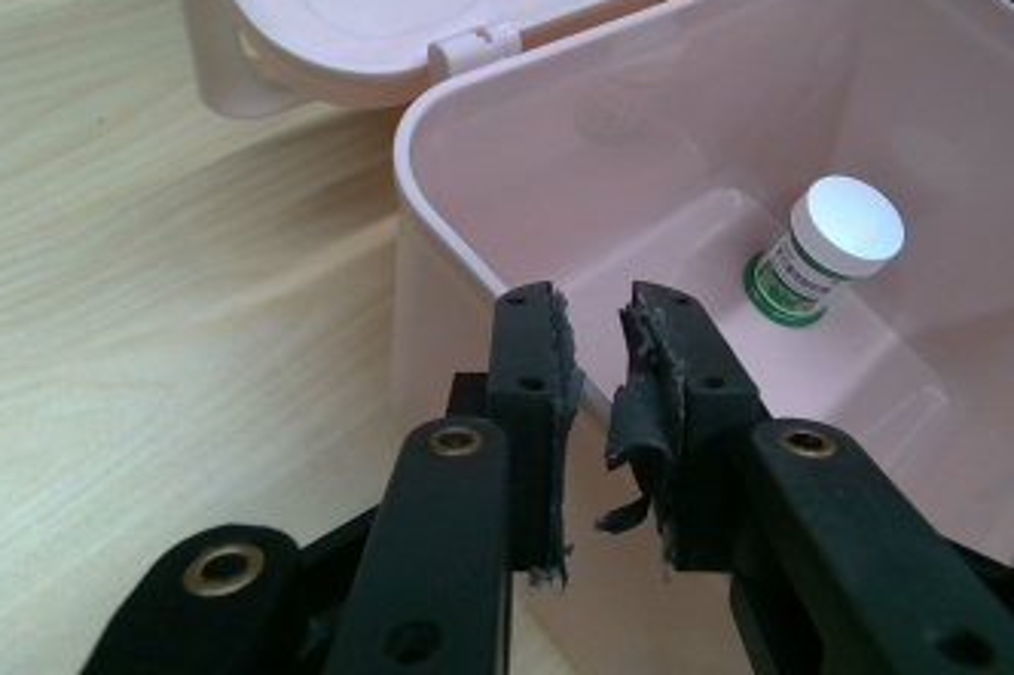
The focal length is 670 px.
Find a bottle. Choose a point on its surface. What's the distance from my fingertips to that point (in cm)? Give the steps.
Where the fingertips would meet: at (593, 352), depth ≈ 11.4 cm
Bottle: at (844, 236), depth ≈ 24.5 cm
Forward = object depth - fingertip depth = 24.5 - 11.4 = 13.1 cm
Right of the fingertips ≈ 10.4 cm
Down from the fingertips ≈ -3.4 cm
Distance = √(forward² + right² + down²) = √(13.1² + 10.4² + (-3.4)²) = 17.1 cm
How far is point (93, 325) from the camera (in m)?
0.223
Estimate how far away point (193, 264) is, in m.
0.243
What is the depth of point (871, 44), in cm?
25.0
